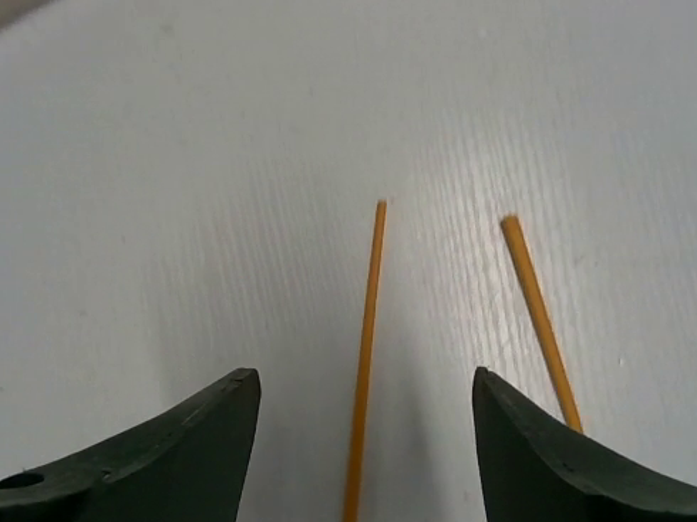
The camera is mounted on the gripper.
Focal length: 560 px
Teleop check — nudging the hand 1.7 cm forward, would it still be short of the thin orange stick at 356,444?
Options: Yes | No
Yes
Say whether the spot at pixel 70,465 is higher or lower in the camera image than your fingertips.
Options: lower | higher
lower
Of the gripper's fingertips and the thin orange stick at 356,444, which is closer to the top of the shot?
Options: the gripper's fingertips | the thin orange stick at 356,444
the gripper's fingertips
